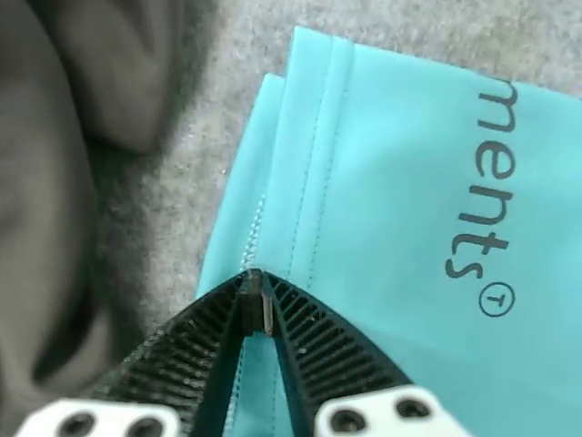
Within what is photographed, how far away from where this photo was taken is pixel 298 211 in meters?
0.12

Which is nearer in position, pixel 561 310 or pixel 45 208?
pixel 45 208

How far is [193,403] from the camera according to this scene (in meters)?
0.08

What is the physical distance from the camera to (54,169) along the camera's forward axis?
0.10 m

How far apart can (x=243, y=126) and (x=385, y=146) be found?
45mm

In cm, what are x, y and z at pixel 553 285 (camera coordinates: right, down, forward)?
(8.4, 2.2, 12.7)

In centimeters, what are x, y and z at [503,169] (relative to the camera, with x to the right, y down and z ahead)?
(6.8, -1.3, 12.7)

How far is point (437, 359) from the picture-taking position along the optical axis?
0.406 feet

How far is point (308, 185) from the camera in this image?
0.398 feet

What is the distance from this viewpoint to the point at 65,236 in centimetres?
10.3

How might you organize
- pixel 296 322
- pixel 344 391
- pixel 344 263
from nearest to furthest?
pixel 344 391, pixel 296 322, pixel 344 263

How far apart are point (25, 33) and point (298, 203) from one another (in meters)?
0.08

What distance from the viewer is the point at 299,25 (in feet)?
0.45

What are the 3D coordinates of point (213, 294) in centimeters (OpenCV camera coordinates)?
(-1.8, 2.1, 10.8)

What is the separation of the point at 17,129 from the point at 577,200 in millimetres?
157

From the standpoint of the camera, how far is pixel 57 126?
3.98 inches

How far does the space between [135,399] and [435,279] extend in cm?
8.9

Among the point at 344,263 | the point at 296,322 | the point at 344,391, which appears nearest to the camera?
the point at 344,391

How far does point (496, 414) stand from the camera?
0.410 ft

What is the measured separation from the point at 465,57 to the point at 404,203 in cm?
5.8

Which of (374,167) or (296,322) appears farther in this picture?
(374,167)

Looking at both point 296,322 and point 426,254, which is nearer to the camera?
point 296,322

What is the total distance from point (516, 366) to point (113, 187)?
135mm
